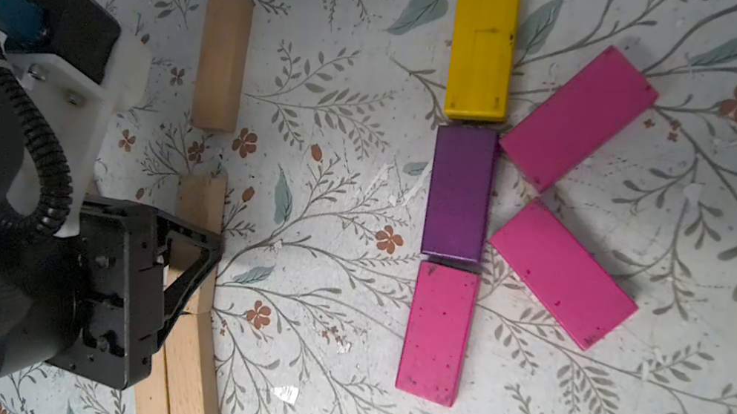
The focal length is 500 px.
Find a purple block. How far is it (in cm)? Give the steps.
Position in the image: (462, 175)
Endpoints: (430, 189), (489, 197)
Span in the image = sqrt((489 - 430)^2 + (197 - 189)^2) = 60 px
True span ≈ 2.8 cm
Distance from the camera = focal length * true span / span in the image = 500 * 2.8 / 60 = 23.3 cm
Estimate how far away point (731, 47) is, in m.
0.213
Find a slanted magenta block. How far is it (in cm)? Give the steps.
Position in the image: (442, 305)
Endpoints: (406, 327), (467, 340)
Span in the image = sqrt((467 - 406)^2 + (340 - 327)^2) = 62 px
True span ≈ 2.9 cm
Distance from the camera = focal length * true span / span in the image = 500 * 2.9 / 62 = 23.4 cm
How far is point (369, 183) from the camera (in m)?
0.272
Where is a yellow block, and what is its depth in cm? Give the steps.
Position in the image: (487, 4)
Endpoints: (452, 47), (513, 54)
Span in the image = sqrt((513 - 452)^2 + (54 - 47)^2) = 61 px
True span ≈ 2.9 cm
Distance from the camera = focal length * true span / span in the image = 500 * 2.9 / 61 = 23.8 cm
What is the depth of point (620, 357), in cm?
22.3
